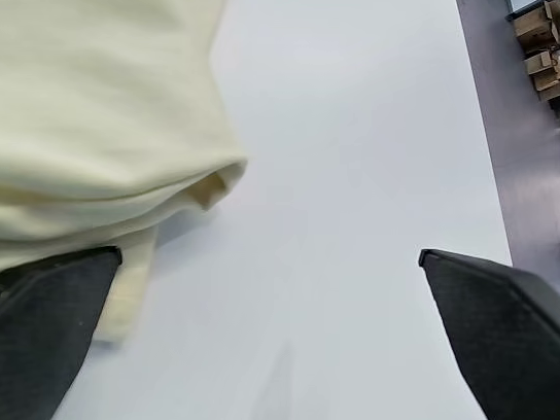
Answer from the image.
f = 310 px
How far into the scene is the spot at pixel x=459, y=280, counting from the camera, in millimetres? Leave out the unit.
79

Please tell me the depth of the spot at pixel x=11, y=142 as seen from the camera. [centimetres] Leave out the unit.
7.3

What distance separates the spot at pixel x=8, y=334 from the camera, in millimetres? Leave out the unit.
53

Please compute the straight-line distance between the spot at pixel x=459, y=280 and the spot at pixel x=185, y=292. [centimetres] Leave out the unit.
8.5

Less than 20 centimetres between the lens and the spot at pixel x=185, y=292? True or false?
true

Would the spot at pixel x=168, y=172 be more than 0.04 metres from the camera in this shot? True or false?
true

